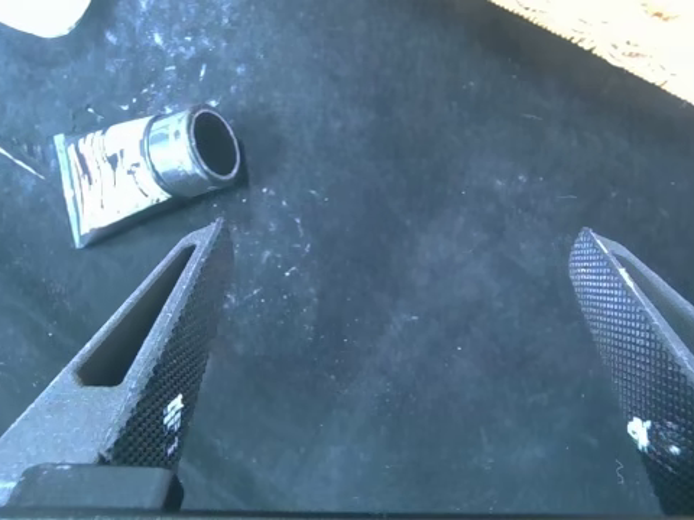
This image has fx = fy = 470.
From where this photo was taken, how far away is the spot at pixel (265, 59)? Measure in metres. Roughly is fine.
It's roughly 0.29 m from the lens.
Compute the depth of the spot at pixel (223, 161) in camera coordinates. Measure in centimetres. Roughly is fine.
Roughly 27 cm from the viewpoint.
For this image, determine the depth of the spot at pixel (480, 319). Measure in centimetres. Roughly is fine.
Close to 26 cm.
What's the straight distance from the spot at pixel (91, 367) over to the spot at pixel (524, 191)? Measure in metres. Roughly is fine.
The distance is about 0.23 m.
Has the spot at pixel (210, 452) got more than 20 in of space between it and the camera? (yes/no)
no
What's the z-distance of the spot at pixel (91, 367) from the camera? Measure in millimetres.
Estimated at 86 mm.
